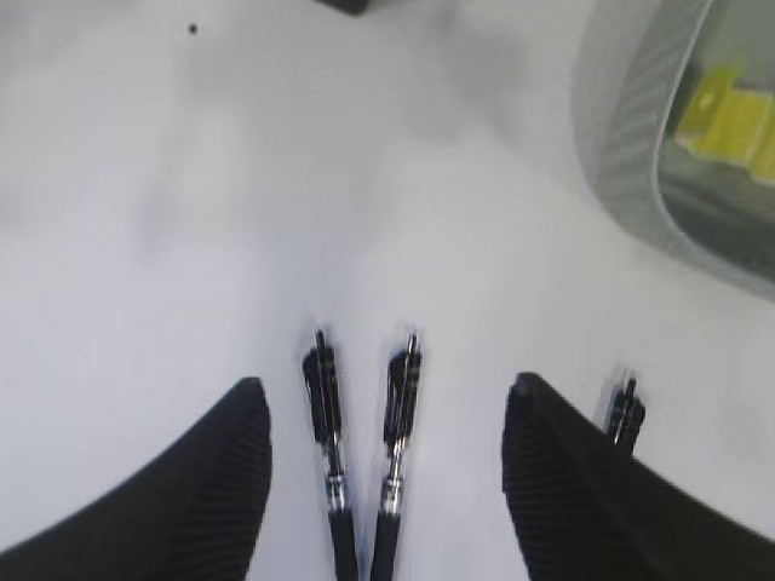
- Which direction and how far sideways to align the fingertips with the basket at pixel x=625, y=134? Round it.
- right 11 cm
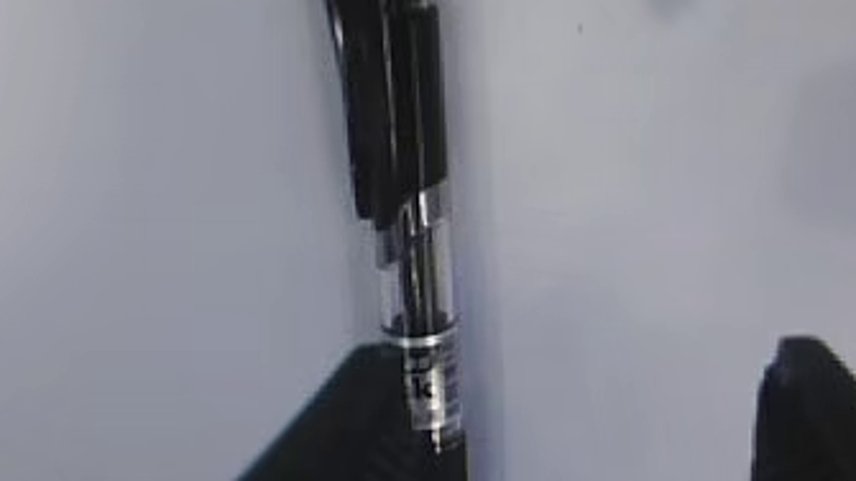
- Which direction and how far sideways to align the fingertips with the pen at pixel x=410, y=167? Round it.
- left 2 cm
